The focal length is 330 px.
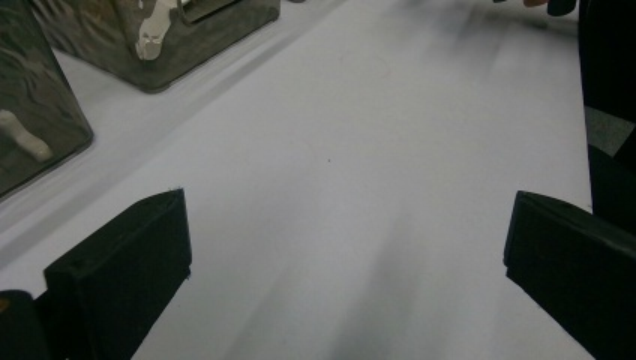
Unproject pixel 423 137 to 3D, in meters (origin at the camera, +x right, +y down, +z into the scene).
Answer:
(0.069, -0.027, 0.208)

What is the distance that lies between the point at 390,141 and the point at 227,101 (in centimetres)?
10.7

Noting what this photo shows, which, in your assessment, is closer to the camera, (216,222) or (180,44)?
(216,222)

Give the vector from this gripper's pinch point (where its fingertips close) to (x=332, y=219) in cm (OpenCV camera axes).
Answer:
(-0.3, 1.3, 4.8)

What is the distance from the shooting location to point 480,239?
163 millimetres

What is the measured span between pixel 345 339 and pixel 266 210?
6.8cm

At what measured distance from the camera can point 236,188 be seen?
16.6 centimetres

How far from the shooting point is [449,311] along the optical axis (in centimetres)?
13.7

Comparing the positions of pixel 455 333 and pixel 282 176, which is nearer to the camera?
pixel 455 333

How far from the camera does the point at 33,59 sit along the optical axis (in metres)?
0.13

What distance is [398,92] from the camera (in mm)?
237

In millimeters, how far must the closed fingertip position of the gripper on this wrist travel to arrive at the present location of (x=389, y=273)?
54

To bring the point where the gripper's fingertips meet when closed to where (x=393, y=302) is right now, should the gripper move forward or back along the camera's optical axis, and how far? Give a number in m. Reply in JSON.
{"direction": "forward", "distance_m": 0.025}

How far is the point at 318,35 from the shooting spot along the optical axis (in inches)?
10.91

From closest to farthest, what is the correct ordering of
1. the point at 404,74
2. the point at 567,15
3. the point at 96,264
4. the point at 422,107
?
the point at 96,264 → the point at 422,107 → the point at 404,74 → the point at 567,15

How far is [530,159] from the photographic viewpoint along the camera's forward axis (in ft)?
0.68

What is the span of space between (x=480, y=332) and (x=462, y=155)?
4.19 inches

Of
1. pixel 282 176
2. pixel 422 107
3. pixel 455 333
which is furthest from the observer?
pixel 422 107

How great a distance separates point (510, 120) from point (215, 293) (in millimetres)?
225

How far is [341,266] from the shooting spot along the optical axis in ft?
0.48

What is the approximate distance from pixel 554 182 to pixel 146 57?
25.4cm

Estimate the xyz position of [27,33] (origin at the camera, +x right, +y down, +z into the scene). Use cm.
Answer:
(-11.3, -5.7, 12.7)

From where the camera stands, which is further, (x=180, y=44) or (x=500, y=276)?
(x=180, y=44)

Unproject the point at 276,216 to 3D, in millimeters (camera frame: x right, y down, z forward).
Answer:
(-19, 18, 158)

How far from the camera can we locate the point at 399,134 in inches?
8.18

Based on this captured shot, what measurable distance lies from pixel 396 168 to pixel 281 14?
0.20 m

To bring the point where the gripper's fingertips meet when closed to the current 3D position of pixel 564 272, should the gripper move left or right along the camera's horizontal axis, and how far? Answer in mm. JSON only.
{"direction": "right", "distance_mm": 43}
